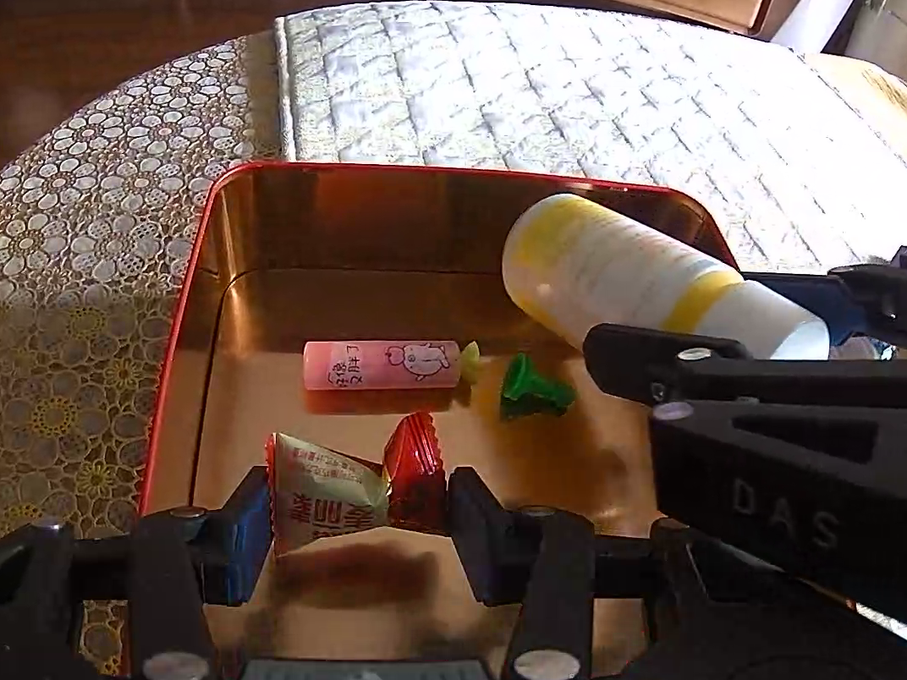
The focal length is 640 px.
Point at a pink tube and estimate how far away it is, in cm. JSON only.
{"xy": [382, 364], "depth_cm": 20.7}
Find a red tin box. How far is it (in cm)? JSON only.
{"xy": [178, 359], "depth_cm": 16.6}
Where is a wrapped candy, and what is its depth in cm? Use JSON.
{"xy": [327, 494], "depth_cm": 14.0}
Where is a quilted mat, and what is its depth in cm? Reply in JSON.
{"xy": [537, 89], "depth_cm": 36.7}
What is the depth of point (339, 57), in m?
0.360
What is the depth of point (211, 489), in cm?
19.4
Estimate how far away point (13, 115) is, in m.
1.197
